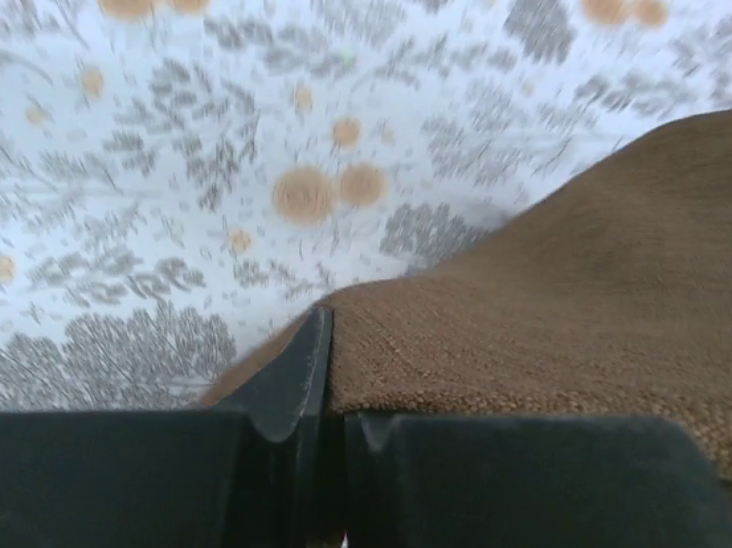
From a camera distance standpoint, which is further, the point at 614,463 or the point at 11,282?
the point at 11,282

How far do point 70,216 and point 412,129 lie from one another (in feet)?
0.77

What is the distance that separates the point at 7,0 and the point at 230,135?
169mm

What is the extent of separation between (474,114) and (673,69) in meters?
0.18

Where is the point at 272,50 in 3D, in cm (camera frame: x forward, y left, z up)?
(35.3, 6.5, 15.5)

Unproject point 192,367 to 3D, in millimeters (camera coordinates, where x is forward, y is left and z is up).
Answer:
(324, 110, -59)

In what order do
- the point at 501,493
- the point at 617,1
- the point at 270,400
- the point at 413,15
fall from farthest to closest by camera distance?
the point at 617,1 → the point at 413,15 → the point at 270,400 → the point at 501,493

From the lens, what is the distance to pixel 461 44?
0.38 metres

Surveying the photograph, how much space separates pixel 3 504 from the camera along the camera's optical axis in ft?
0.10

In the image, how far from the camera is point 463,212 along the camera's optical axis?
0.37 m

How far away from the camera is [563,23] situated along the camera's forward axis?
40.2 cm

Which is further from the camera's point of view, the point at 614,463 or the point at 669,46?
the point at 669,46

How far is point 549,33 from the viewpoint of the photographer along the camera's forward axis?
399mm

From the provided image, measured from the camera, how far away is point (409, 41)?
374 millimetres

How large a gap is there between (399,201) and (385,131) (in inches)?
2.00

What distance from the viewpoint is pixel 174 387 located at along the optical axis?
1.053ft

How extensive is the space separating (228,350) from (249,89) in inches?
6.92

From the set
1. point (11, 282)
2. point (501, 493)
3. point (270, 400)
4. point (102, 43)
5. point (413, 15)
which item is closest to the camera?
point (501, 493)

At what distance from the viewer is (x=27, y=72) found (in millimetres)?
318

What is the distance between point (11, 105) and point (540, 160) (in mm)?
364

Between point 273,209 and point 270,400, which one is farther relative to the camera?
point 273,209

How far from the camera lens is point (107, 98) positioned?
0.33m

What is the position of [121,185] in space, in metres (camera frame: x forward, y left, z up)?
(0.324, 0.158, 0.057)
